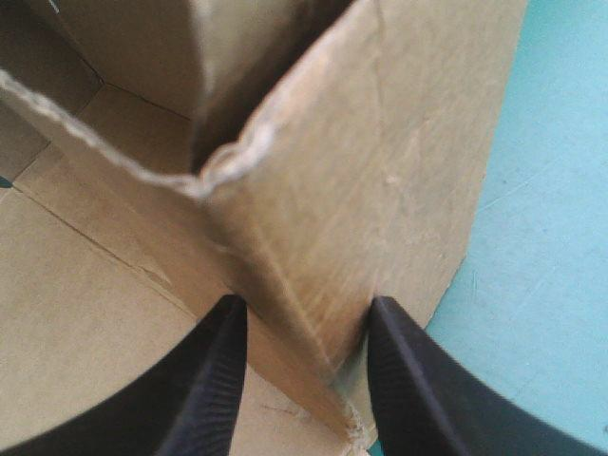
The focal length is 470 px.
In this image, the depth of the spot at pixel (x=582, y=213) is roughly 0.230m.
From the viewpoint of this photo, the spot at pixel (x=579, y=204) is 0.232m away.
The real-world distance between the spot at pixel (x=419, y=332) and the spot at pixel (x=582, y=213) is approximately 0.174m.
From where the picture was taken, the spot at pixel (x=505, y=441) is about 0.063m away.
